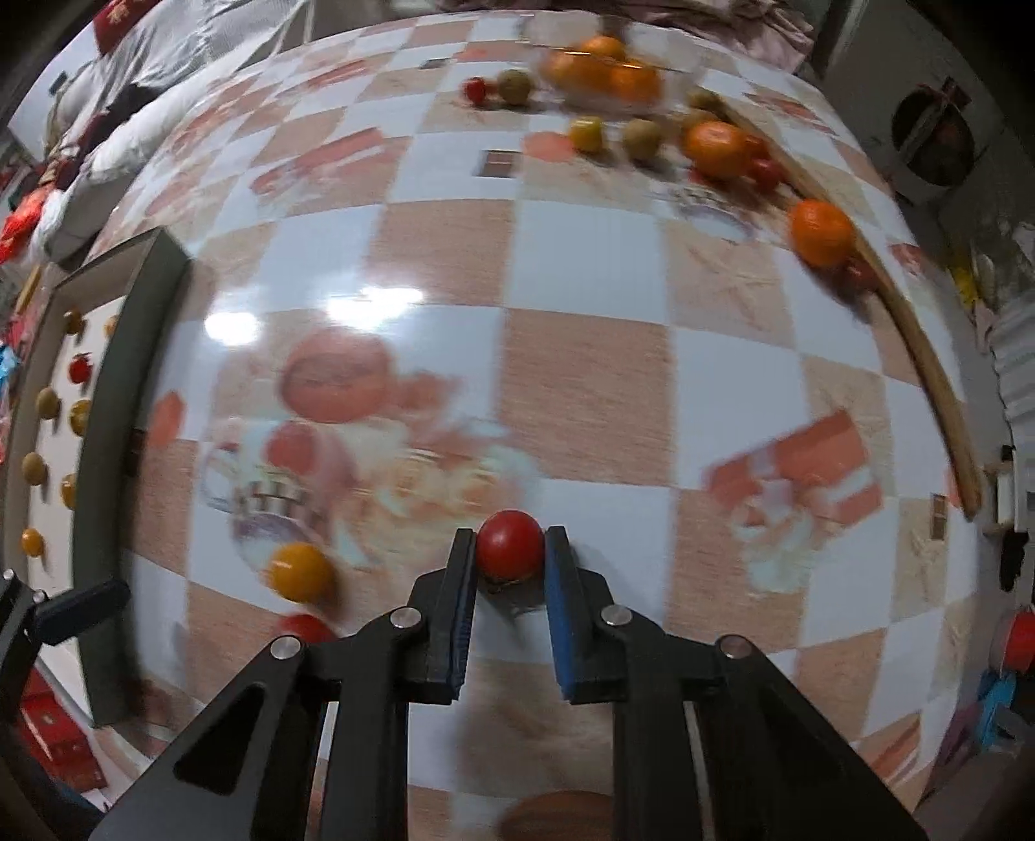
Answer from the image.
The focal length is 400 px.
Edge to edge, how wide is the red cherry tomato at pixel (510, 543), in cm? 2.0 centimetres, roughly.
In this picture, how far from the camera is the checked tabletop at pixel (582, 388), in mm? Around 140 millimetres.
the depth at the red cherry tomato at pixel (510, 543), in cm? The depth is 11.2 centimetres.
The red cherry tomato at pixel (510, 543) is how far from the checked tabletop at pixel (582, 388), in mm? Roughly 61 millimetres.
